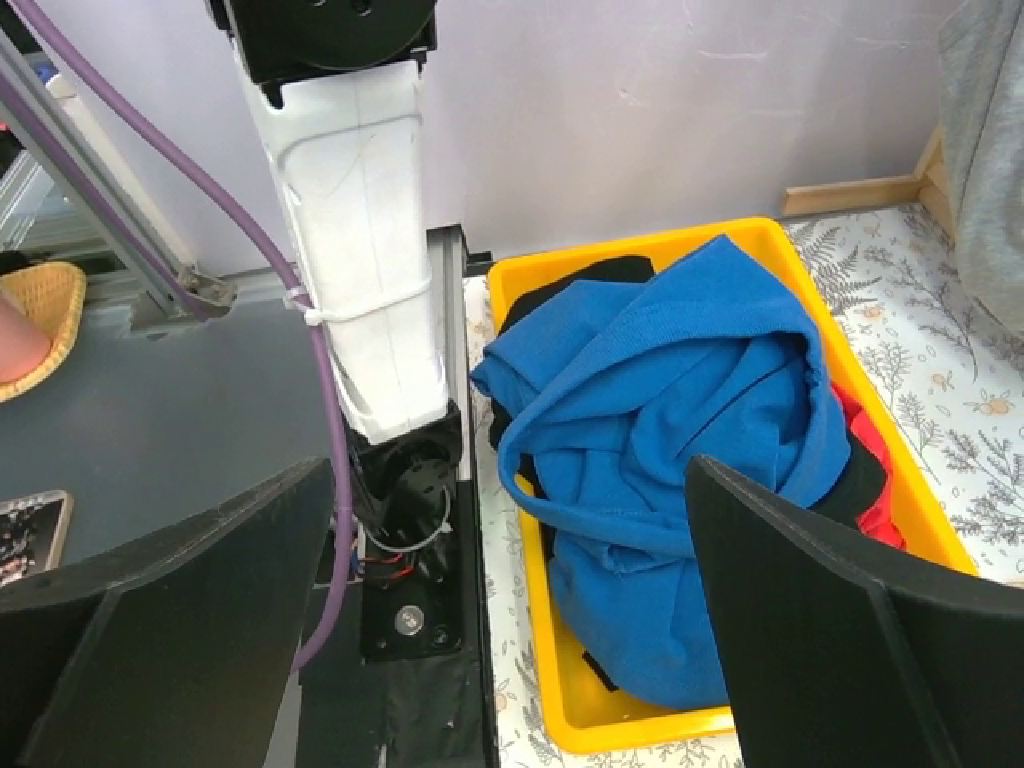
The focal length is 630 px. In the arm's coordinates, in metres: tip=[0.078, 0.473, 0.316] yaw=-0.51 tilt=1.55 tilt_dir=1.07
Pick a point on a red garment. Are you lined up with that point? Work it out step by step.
Red garment: pixel (880, 516)
Where the gripper would land if lowered vertically: (568, 705)
Offset right in the picture ≈ 0.190 m
Offset up in the picture ≈ 0.095 m
Picture right, in the arm's axes = (cos(yaw), sin(yaw)) = (cos(-0.51), sin(-0.51)) = (0.873, -0.488)
Picture up, in the arm's axes = (-sin(yaw), cos(yaw)) = (0.488, 0.873)
Move = offset right * picture right + offset up * picture up = 0.190 * (0.873, -0.488) + 0.095 * (0.488, 0.873) = (0.212, -0.010) m
Goal = tip + move = (0.078, 0.473) + (0.212, -0.010) = (0.290, 0.463) m
Distance to move = sqrt(0.212^2 + (-0.010)^2) = 0.212 m
Lined up (within 0.02 m)? 0.212 >= 0.02, so no
